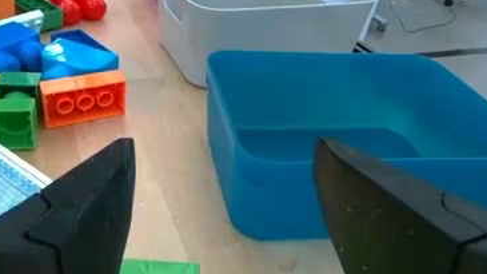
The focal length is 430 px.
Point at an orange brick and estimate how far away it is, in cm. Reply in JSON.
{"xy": [82, 98], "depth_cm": 33.0}
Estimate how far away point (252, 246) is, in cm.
25.1
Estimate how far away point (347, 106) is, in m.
0.352
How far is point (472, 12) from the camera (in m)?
3.277
